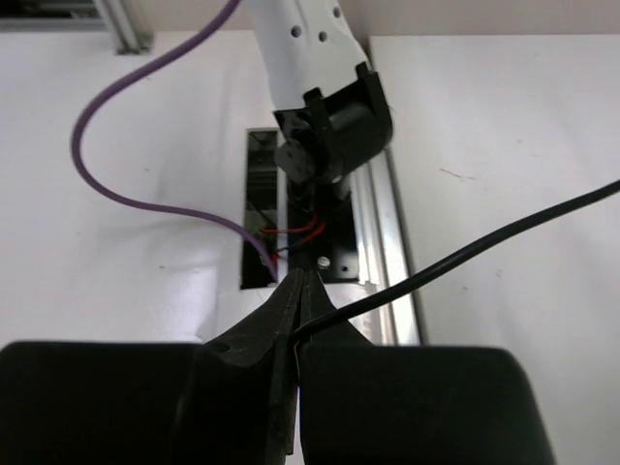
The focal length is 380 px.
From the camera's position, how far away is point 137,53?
524 millimetres

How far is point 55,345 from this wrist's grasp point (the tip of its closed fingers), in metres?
0.117

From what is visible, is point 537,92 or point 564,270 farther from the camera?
point 537,92

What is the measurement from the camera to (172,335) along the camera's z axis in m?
0.336

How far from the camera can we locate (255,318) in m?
0.094

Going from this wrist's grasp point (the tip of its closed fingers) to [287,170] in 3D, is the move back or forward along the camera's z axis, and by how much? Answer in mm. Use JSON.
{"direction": "forward", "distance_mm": 187}

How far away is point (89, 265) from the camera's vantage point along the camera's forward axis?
36.8 centimetres

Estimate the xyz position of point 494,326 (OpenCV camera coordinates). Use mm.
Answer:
(162, 89, 347)

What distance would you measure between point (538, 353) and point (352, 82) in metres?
0.283

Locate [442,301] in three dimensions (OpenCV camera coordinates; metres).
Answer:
(0.117, 0.068, 0.359)

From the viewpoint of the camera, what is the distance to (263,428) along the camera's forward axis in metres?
0.060

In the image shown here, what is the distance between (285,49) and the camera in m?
0.259

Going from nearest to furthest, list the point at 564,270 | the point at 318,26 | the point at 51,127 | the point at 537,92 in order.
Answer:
the point at 318,26, the point at 564,270, the point at 51,127, the point at 537,92

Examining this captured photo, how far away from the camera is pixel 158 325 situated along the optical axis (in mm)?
339

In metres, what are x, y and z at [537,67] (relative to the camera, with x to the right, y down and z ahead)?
(0.310, -0.231, 0.534)

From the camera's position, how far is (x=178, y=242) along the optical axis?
38.3 centimetres

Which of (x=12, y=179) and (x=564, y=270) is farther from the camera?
(x=12, y=179)

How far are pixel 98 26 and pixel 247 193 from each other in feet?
1.250

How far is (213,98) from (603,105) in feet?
1.679

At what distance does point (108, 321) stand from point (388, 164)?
33.4cm

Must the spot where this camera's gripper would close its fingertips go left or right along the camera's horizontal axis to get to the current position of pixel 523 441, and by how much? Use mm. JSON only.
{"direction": "right", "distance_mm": 21}

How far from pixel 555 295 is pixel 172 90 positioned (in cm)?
50.0

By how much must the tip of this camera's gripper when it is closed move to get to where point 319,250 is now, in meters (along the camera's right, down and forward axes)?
(0.007, 0.001, 0.230)

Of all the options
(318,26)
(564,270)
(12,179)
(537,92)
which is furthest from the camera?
(537,92)

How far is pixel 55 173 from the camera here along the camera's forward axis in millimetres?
423

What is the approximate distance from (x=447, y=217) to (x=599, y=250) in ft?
0.519
